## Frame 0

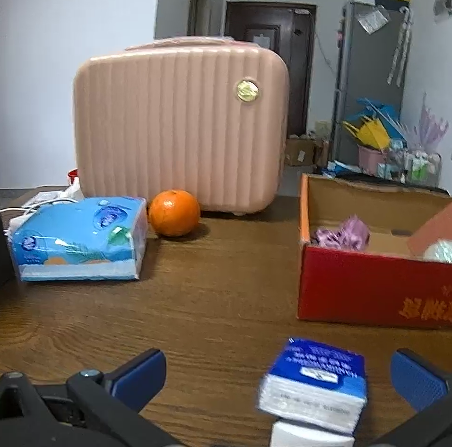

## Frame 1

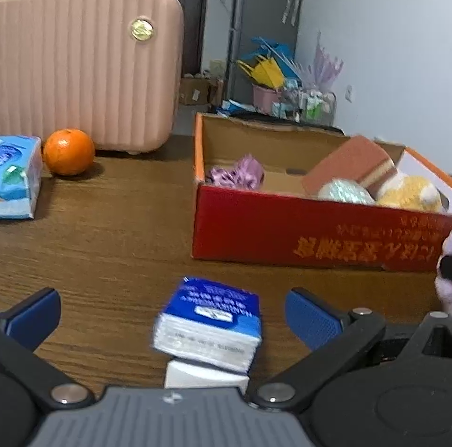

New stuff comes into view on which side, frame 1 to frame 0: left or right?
Left
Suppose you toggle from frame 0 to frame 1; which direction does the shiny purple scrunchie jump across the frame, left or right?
Left
